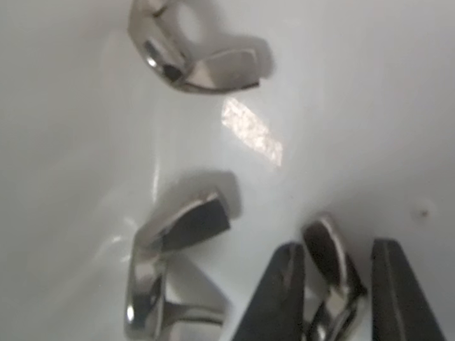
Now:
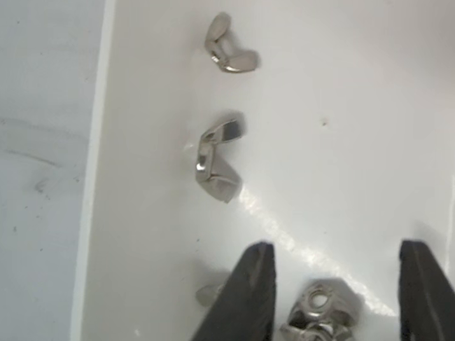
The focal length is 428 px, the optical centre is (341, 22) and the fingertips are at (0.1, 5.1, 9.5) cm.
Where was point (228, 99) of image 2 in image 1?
[198, 145]
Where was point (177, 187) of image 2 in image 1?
[91, 332]
